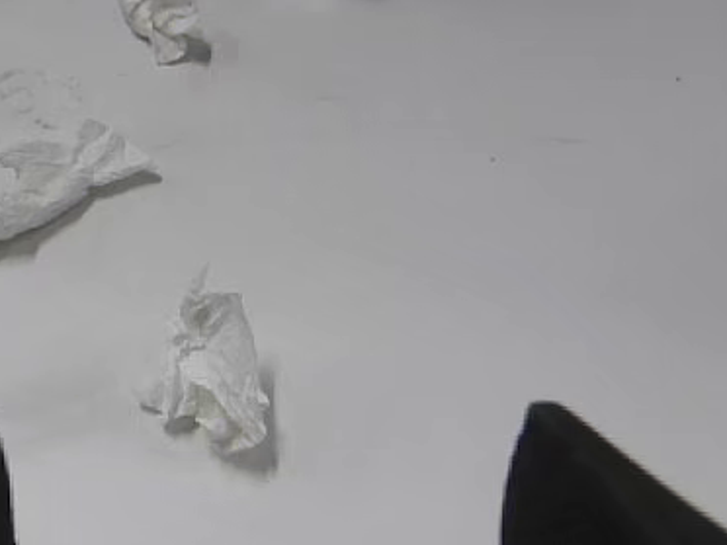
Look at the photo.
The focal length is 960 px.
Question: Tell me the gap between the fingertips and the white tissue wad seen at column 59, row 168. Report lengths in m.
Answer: Roughly 0.317 m

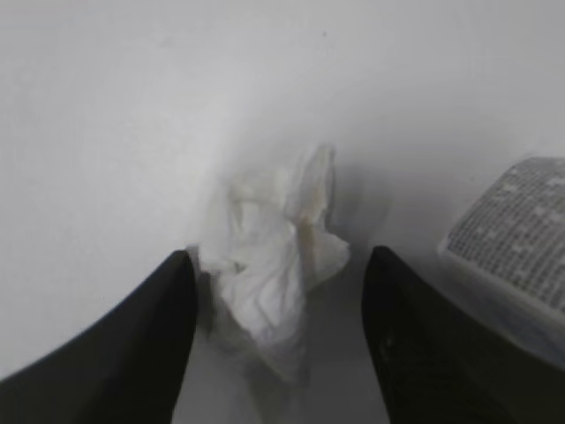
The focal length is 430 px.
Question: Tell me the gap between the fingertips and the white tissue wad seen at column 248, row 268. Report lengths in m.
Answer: Roughly 0.021 m

